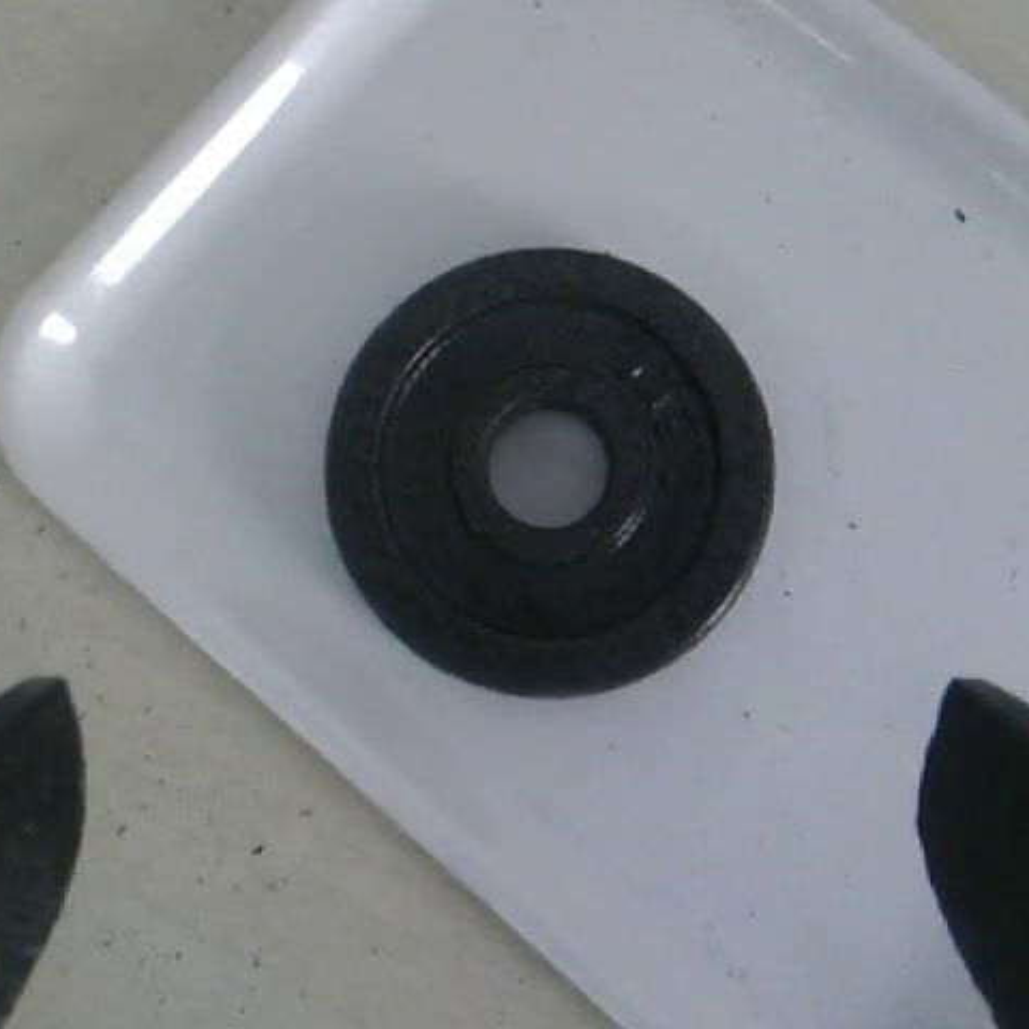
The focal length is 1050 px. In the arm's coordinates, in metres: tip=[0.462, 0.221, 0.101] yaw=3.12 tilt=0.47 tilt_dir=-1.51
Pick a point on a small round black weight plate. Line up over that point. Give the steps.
Small round black weight plate: pixel (526, 609)
Spot straight below the gripper: (521, 680)
Gap right in the picture: about 0.001 m
Gap up in the picture: about 0.014 m
Picture right, in the arm's axes = (cos(yaw), sin(yaw)) = (cos(3.12), sin(3.12)) = (-1.000, 0.022)
Picture up, in the arm's axes = (-sin(yaw), cos(yaw)) = (-0.022, -1.000)
Move = gap right * picture right + gap up * picture up = 0.001 * (-1.000, 0.022) + 0.014 * (-0.022, -1.000) = (-0.001, -0.014) m
New position = tip + move = (0.462, 0.221) + (-0.001, -0.014) = (0.461, 0.207) m
Length of the move = sqrt((-0.001)^2 + (-0.014)^2) = 0.014 m
Lined up before the move (within 0.02 m)? 0.014 < 0.02, so yes
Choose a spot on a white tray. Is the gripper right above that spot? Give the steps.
White tray: pixel (963, 322)
Spot straight below the gripper: (521, 680)
Gap right in the picture: about 0.096 m
Gap up in the picture: about 0.079 m
Picture right, in the arm's axes = (cos(yaw), sin(yaw)) = (cos(3.12), sin(3.12)) = (-1.000, 0.022)
Picture up, in the arm's axes = (-sin(yaw), cos(yaw)) = (-0.022, -1.000)
Move = gap right * picture right + gap up * picture up = 0.096 * (-1.000, 0.022) + 0.079 * (-0.022, -1.000) = (-0.098, -0.077) m
New position = tip + move = (0.462, 0.221) + (-0.098, -0.077) = (0.364, 0.144) m
Length of the move = sqrt((-0.098)^2 + (-0.077)^2) = 0.125 m
Lined up (within 0.02 m)? 0.125 >= 0.02, so no
